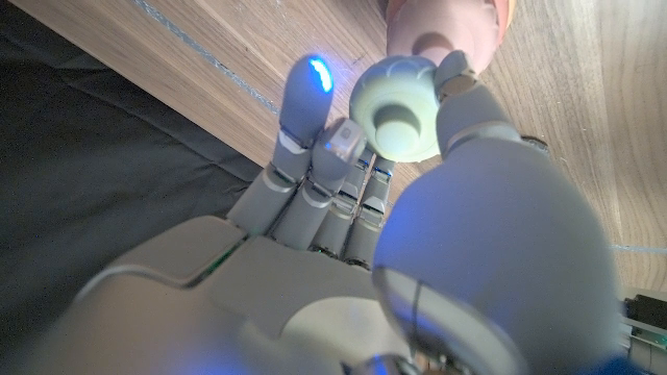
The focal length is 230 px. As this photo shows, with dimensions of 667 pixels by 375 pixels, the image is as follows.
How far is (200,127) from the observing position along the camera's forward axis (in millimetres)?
559

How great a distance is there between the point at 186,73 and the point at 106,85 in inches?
8.91

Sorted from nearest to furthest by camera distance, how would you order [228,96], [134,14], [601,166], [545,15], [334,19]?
1. [545,15]
2. [334,19]
3. [601,166]
4. [134,14]
5. [228,96]

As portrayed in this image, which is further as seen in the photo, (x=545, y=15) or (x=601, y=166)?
(x=601, y=166)

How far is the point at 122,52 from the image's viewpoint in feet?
1.298

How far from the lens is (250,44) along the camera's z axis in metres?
0.287

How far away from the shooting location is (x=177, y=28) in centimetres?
30.6

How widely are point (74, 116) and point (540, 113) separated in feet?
2.407

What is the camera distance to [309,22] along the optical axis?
0.779ft

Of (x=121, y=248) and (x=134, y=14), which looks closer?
(x=134, y=14)

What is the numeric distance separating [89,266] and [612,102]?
0.771m

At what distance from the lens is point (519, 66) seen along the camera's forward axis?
0.672 ft

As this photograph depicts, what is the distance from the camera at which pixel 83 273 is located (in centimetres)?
42.8

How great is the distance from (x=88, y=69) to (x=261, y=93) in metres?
0.388

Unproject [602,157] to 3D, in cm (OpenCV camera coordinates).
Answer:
(29.2, -3.9, 25.5)

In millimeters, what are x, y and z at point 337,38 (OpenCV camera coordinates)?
(-1, -152, 241)

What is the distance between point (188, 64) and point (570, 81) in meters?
0.479

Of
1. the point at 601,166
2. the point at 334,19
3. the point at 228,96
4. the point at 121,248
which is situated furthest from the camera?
the point at 121,248

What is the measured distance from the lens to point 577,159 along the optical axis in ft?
0.880

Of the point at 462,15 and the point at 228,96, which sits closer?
the point at 462,15

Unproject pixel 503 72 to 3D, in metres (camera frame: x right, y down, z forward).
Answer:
(0.154, -0.106, 0.214)

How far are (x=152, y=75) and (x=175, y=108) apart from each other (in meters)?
0.091

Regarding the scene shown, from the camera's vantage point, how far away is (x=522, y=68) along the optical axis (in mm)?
205
